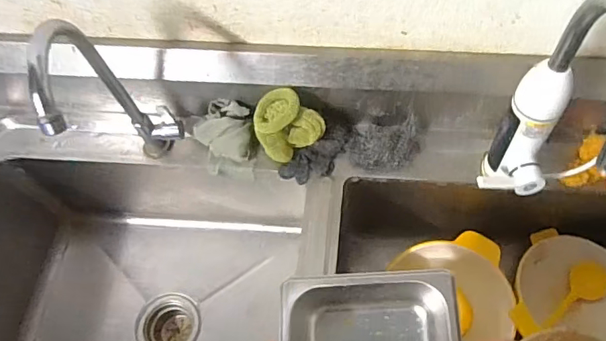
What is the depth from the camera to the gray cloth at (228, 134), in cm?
74.3
